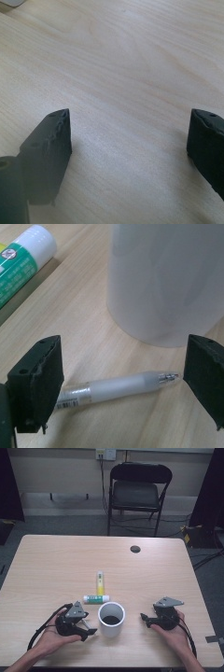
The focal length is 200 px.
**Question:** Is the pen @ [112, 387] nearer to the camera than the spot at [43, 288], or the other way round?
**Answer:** The pen @ [112, 387]

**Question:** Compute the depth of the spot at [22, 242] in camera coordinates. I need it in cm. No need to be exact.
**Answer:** 14 cm

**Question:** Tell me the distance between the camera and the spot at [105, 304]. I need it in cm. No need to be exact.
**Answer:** 15 cm

